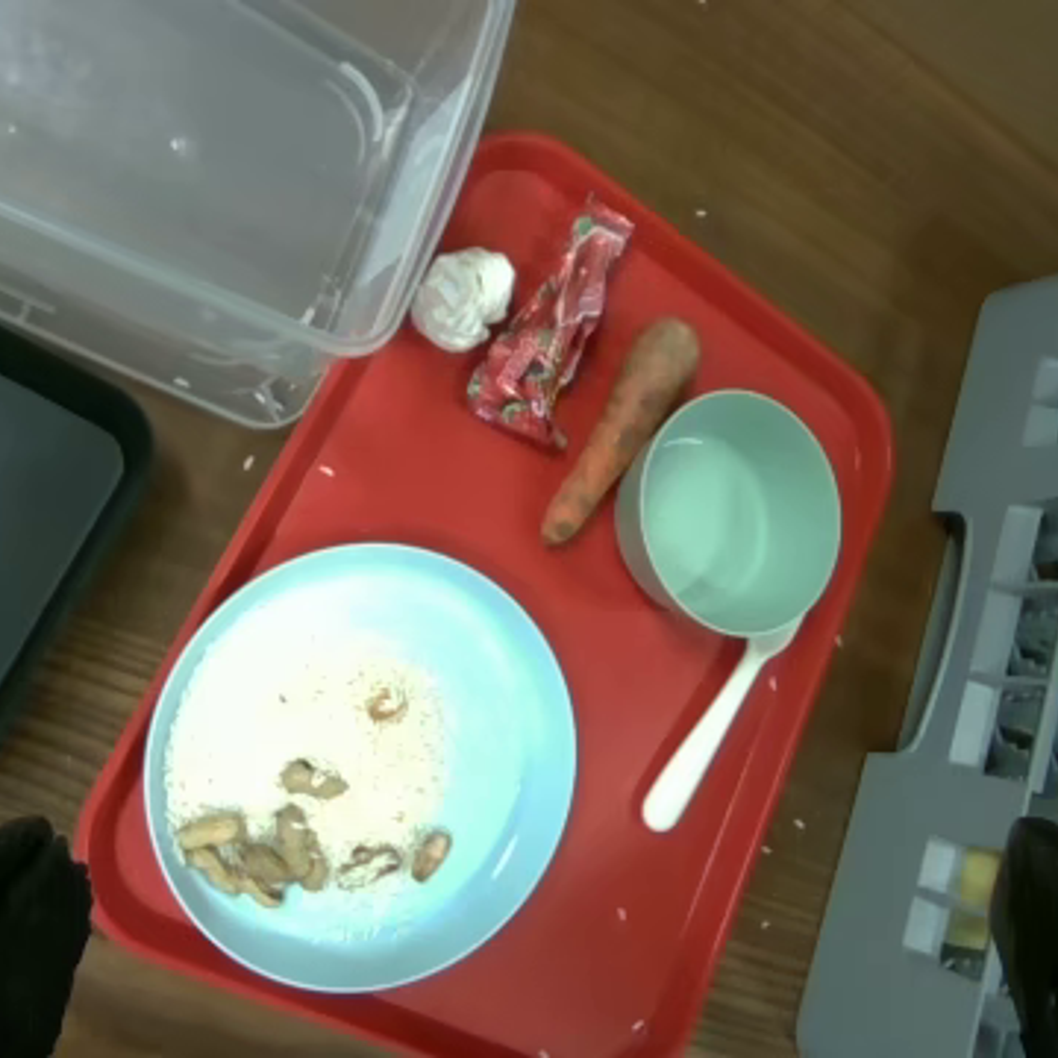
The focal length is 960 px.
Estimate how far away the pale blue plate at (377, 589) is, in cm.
38.8
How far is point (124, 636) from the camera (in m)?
0.383
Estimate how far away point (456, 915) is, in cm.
41.6
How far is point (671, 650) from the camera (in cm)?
48.9
